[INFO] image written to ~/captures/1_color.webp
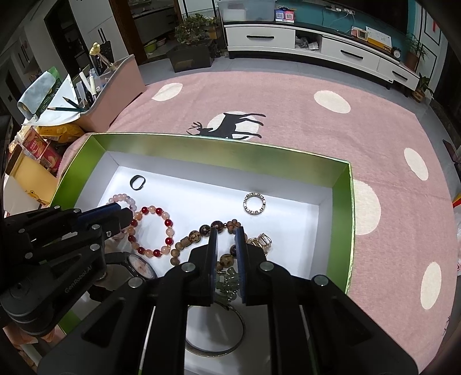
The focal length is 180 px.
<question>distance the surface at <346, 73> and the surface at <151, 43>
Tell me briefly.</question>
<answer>Around 283.0cm.</answer>
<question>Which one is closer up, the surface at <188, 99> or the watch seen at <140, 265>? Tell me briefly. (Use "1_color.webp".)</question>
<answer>Going with the watch seen at <140, 265>.</answer>
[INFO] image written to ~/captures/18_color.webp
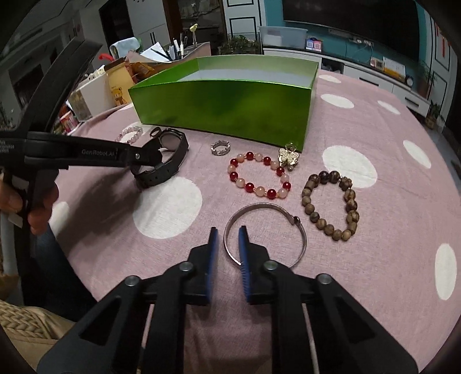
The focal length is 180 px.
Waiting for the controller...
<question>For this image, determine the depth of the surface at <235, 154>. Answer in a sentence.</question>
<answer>It's about 19.1cm away.</answer>
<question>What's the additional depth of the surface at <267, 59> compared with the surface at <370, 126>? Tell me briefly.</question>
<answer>6.1cm.</answer>
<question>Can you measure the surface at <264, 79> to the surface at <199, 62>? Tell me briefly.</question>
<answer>Around 16.2cm.</answer>
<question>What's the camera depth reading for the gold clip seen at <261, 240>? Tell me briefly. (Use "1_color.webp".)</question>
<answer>About 14.2cm from the camera.</answer>
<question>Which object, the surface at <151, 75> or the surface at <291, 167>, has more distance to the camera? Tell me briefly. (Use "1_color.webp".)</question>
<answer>the surface at <151, 75></answer>
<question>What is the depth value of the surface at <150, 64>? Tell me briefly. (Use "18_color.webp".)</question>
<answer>Somewhere near 41.3cm.</answer>
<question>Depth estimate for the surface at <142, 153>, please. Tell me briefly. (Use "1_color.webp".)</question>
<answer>Estimated at 17.3cm.</answer>
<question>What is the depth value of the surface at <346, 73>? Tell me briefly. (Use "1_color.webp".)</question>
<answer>Somewhere near 112.0cm.</answer>
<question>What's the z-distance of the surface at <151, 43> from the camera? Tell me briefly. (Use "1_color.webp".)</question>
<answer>About 197.4cm.</answer>
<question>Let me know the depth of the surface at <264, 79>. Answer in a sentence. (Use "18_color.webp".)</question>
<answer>I'd estimate 31.0cm.</answer>
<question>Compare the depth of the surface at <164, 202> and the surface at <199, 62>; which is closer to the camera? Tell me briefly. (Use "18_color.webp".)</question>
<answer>Should be the surface at <164, 202>.</answer>
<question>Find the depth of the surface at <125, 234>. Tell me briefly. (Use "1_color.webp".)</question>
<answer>Approximately 17.3cm.</answer>
